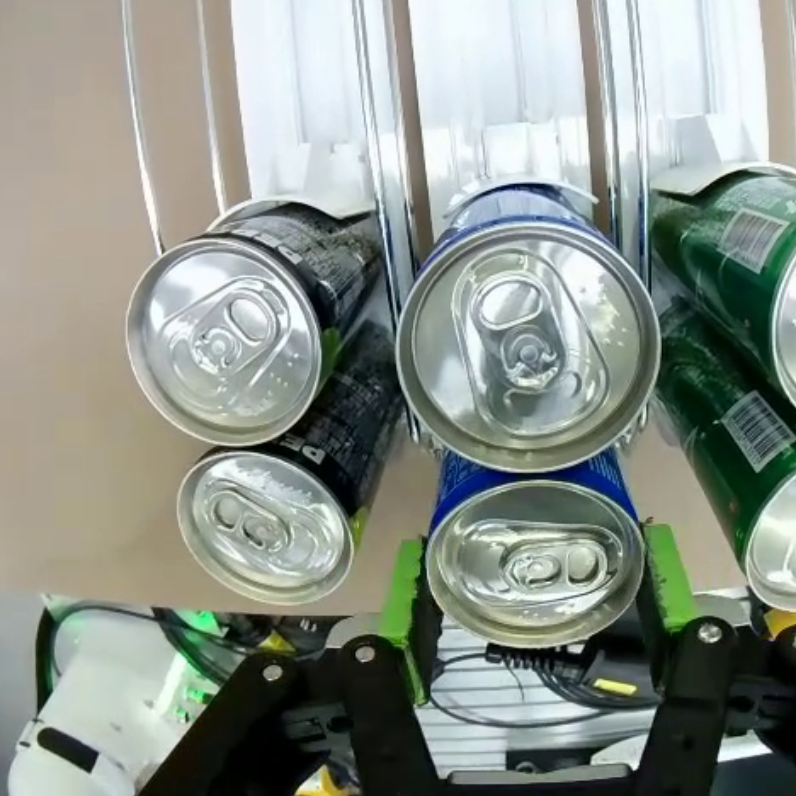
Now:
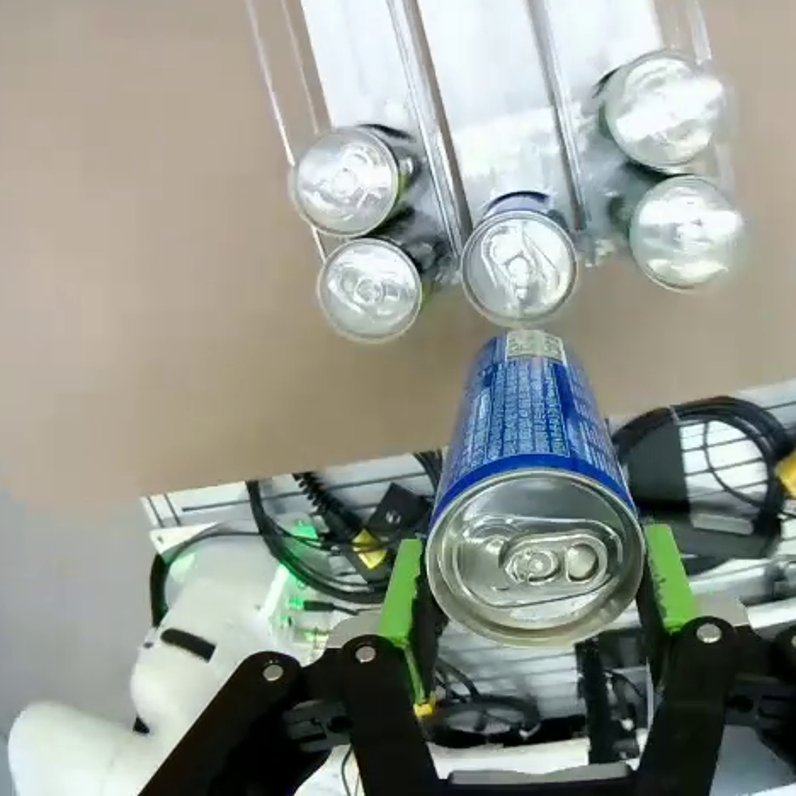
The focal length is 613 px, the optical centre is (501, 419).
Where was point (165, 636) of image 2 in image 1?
[42, 737]
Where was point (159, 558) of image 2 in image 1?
[47, 615]
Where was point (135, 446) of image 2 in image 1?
out of view
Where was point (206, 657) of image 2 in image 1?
[87, 767]
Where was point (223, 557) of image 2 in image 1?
[112, 635]
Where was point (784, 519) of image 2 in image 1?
hidden
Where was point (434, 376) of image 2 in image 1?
[367, 535]
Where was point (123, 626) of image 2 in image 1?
[28, 621]
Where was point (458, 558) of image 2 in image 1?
moved
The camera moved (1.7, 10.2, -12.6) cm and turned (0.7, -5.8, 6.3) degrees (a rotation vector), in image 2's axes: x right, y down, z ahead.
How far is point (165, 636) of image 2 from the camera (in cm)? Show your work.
In image 1: (42, 737)
Lens distortion: too large to triangulate
Estimated depth: about 54.0 cm
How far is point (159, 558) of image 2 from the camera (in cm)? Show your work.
In image 1: (47, 615)
Lens distortion: too large to triangulate
Estimated depth: about 73.0 cm
